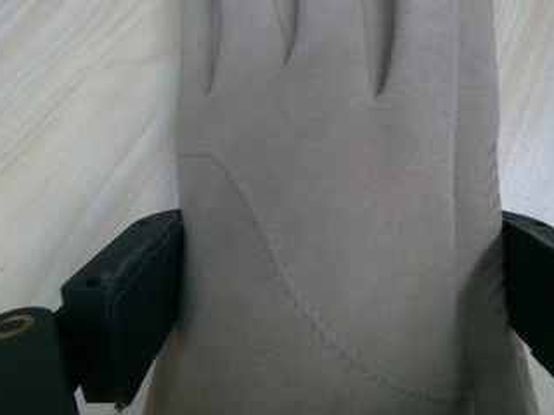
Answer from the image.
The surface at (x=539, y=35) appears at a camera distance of 127 mm.
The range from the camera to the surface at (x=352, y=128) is 83 mm.
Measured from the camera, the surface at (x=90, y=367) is 65 mm away.
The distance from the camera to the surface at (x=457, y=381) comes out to 72 mm.
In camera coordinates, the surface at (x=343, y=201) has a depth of 79 mm.
